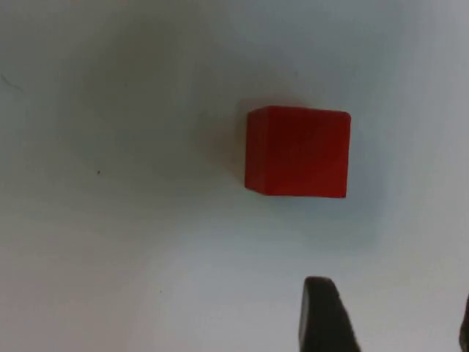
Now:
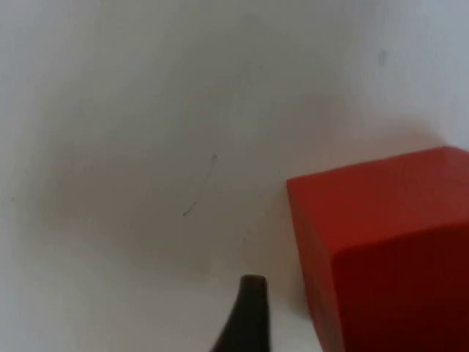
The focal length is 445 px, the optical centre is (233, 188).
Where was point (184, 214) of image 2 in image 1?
[201, 117]
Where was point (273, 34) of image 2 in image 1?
[260, 49]
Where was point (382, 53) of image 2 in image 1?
[302, 71]
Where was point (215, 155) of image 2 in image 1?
[222, 93]
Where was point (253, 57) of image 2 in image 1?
[249, 56]
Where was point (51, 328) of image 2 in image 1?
[118, 157]
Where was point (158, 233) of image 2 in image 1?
[186, 123]
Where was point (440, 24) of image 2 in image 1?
[327, 67]
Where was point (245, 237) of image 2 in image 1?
[225, 137]
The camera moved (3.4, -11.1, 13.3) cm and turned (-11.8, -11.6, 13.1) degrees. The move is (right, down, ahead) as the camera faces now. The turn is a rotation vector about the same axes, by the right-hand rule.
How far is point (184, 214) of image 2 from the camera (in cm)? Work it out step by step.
Same point in image 1: (201, 117)
Lens distortion: small
Corrected for the turn = (201, 117) rotated by (11.8, 11.6, -13.1) degrees = (265, 18)
Shift in y = 18 - 214 = -196 px
Pixels from centre = 18 - 188 = -170 px
Depth = (focal length * move down - pixels from centre * move ahead) / shift = (445 * (-11.1) - (-170) * 13.3) / (-196) = (-4939.5 - (-2261)) / (-196) = -2678.5 / (-196) = 13.7 cm
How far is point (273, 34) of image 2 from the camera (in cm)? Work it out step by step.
Same point in image 1: (260, 49)
Lens distortion: small
Corrected for the turn = (260, 49) rotated by (11.8, 11.6, -13.1) degrees = (311, -79)
Shift in y = -79 - 34 = -113 px
Pixels from centre = -79 - 188 = -267 px
Depth = (focal length * move down - pixels from centre * move ahead) / shift = (445 * (-11.1) - (-267) * 13.3) / (-113) = (-4939.5 - (-3551.1)) / (-113) = -1388.4 / (-113) = 12.3 cm
